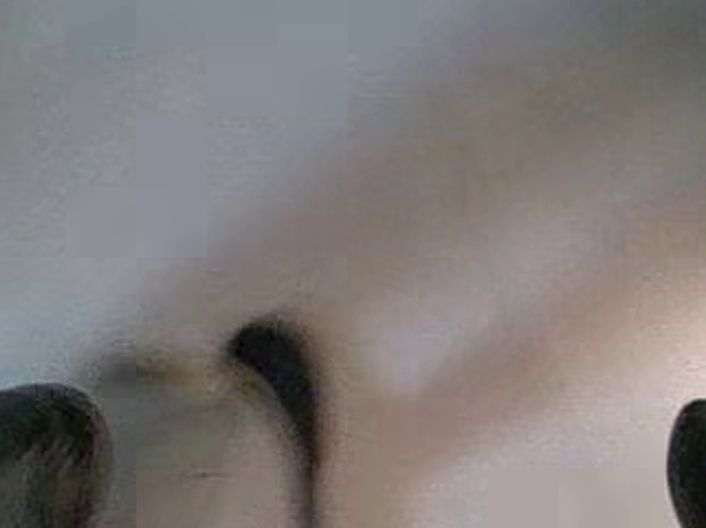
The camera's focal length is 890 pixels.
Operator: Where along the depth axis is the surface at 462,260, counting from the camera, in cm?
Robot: Its depth is about 62.4 cm.
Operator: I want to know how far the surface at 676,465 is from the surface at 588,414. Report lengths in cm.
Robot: 53.2 cm
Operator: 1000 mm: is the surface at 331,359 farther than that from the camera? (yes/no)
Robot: No.
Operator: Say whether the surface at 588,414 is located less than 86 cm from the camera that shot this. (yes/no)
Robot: Yes.
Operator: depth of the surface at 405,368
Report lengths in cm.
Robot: Its depth is about 61.9 cm.
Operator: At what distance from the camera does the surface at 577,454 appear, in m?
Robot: That's 0.610 m.
